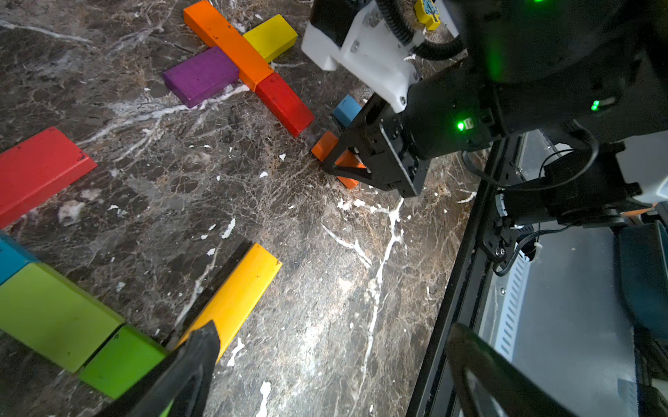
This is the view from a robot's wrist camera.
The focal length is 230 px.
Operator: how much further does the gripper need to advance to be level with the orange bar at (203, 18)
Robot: 214 mm
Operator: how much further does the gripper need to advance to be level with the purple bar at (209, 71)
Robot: 181 mm
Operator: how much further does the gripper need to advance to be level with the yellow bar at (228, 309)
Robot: 61 mm
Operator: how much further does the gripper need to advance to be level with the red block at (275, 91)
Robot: 201 mm
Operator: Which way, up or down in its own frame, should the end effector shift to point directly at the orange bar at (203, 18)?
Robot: up
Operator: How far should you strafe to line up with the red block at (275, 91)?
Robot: left by 55 mm
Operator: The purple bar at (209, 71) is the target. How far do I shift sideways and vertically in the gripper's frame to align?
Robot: left by 109 mm and up by 91 mm
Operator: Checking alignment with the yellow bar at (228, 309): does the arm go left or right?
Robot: left
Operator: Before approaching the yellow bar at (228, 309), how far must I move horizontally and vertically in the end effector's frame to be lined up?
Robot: left by 75 mm and down by 59 mm
